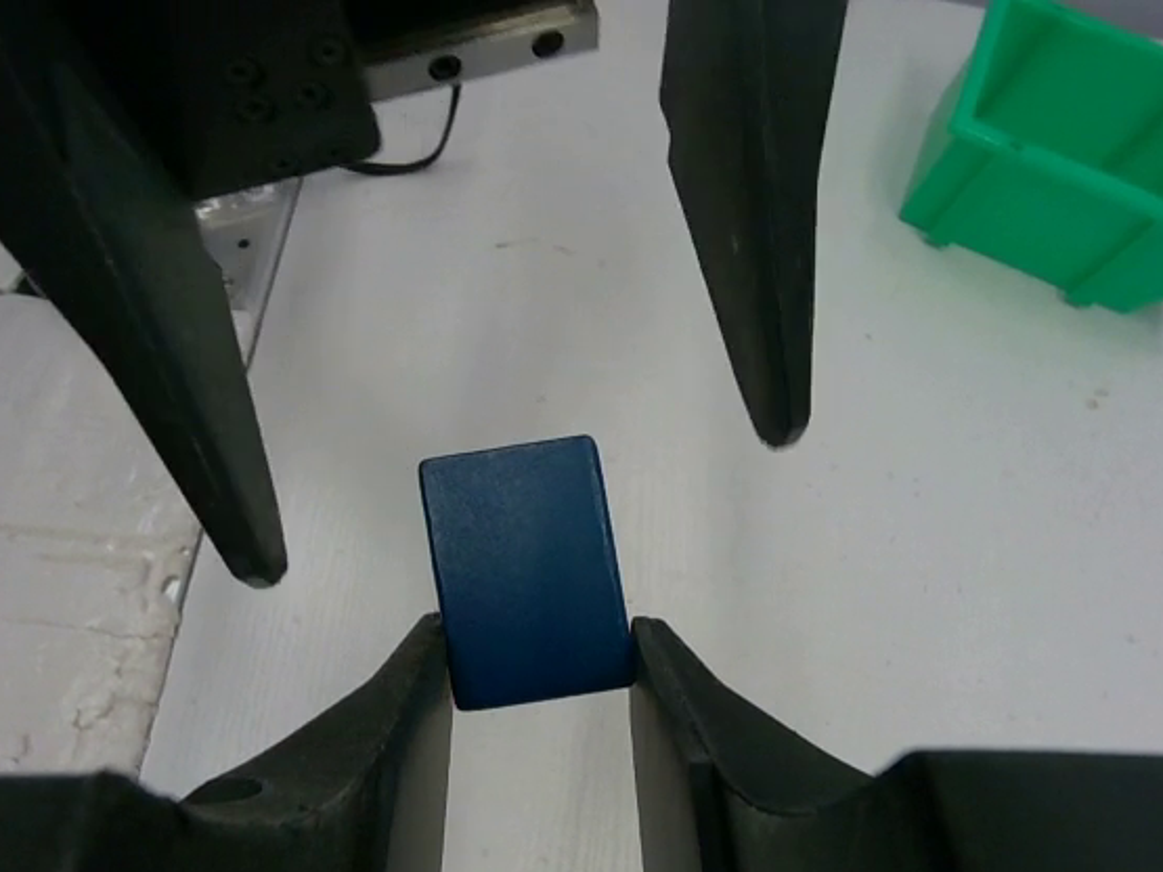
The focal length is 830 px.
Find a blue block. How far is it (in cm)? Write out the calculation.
Pixel: (520, 518)
Edges: (507, 449), (546, 698)
Apparent size = √((546 − 507)² + (698 − 449)²) = 252 px
Actual size ≈ 4.1 cm
Distance = focal length × actual size ÷ apparent size = 830 × 4.1 ÷ 252 = 13.5 cm
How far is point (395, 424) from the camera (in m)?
0.407
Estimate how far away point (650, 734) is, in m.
0.111
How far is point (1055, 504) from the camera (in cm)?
43.3
